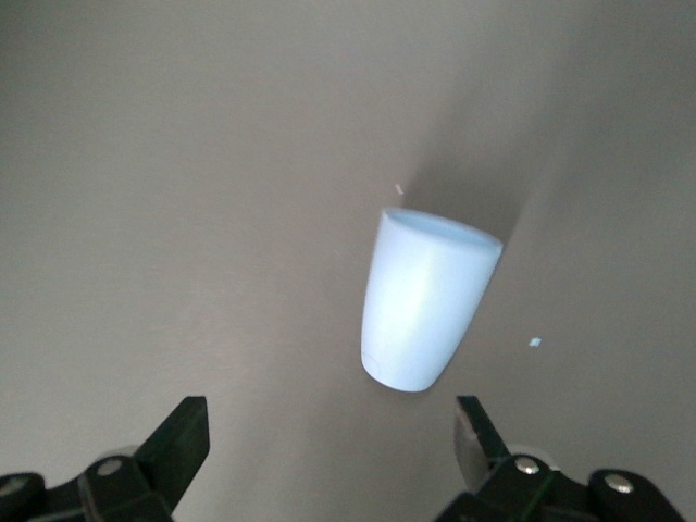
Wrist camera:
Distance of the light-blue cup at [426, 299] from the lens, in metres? 0.248 metres
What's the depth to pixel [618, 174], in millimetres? 295 millimetres
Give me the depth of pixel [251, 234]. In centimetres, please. 31.9 centimetres
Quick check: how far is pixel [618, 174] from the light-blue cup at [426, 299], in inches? 6.8 inches
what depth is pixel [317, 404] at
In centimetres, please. 34.3 centimetres
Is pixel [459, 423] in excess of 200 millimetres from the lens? no
